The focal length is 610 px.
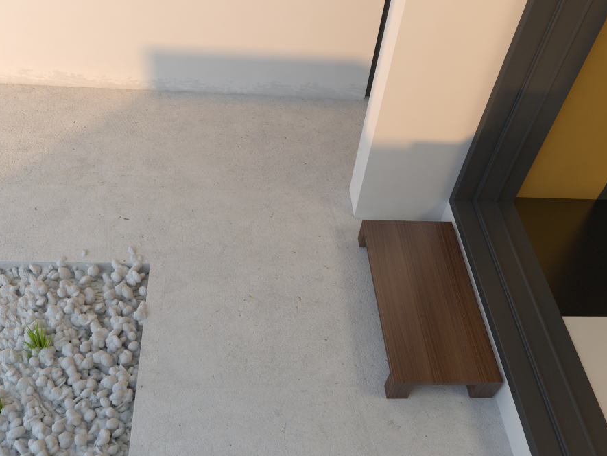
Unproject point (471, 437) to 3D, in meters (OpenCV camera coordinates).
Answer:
(0.52, 0.64, 1.82)

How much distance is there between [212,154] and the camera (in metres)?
2.63

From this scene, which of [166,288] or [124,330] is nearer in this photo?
[124,330]

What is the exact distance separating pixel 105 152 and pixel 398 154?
122 cm

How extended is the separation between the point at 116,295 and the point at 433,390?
1.13m

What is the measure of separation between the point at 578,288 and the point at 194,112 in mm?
1779

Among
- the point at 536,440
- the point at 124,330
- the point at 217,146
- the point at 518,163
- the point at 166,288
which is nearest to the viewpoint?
the point at 536,440

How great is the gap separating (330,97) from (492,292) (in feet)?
4.52

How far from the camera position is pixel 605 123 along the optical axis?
2214 millimetres

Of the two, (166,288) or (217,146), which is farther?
(217,146)

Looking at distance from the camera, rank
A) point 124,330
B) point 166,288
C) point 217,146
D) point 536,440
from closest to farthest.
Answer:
1. point 536,440
2. point 124,330
3. point 166,288
4. point 217,146

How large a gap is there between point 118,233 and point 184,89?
0.96 metres

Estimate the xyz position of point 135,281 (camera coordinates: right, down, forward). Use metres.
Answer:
(-0.59, 0.19, 2.11)

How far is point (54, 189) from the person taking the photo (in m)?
2.38

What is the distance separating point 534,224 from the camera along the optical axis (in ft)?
7.68

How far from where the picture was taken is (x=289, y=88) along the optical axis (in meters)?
2.97

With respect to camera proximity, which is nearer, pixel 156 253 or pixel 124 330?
pixel 124 330

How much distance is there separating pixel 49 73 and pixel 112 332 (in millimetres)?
1460

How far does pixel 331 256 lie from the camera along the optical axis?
7.51ft

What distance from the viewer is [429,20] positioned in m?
1.89

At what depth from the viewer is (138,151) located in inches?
102

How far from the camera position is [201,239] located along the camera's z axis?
228cm

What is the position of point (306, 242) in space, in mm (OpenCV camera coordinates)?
(10, 57, 2325)
